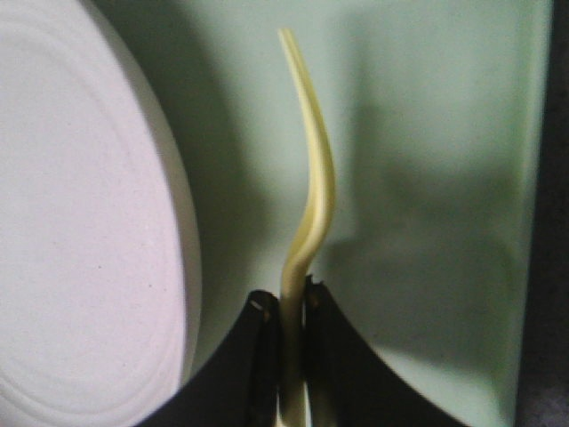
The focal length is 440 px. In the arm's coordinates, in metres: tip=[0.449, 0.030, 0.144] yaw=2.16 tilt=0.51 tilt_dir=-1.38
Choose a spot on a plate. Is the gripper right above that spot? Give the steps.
Plate: pixel (101, 284)
Spot straight below the gripper: (326, 293)
Offset right in the picture ≈ -0.097 m
Offset up in the picture ≈ -0.010 m (as if seen from straight overhead; perspective puts the point's pixel above the landing spot)
Picture right, in the arm's axes = (cos(yaw), sin(yaw)) = (cos(2.16), sin(2.16)) = (-0.556, 0.831)
Picture up, in the arm's axes = (-sin(yaw), cos(yaw)) = (-0.831, -0.556)
Move = offset right × picture right + offset up × picture up = -0.097 × (-0.556, 0.831) + (-0.010) × (-0.831, -0.556) = (0.062, -0.075) m
Goal = tip + move = (0.449, 0.030) + (0.062, -0.075) = (0.511, -0.045) m
Distance to move = √(0.062² + (-0.075)²) = 0.097 m
Lined up (within 0.02 m)? 0.097 ≥ 0.02, so no
